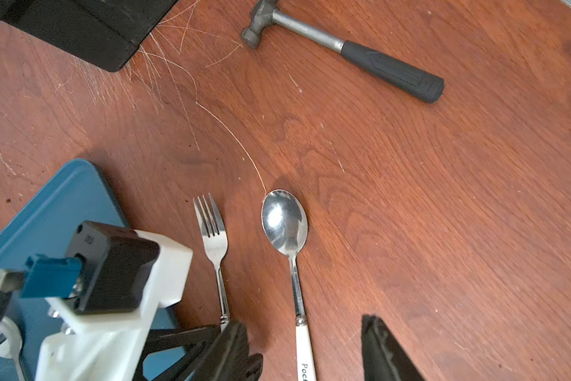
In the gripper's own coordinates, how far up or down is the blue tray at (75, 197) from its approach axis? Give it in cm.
6.0 down
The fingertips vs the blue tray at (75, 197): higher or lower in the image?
lower
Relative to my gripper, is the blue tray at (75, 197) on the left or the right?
left
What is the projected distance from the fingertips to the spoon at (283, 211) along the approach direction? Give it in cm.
11.7
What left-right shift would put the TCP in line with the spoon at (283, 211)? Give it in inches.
0.9 left
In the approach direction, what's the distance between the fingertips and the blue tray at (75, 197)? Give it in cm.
18.9
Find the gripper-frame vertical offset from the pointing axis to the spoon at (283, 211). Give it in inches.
1.1 down
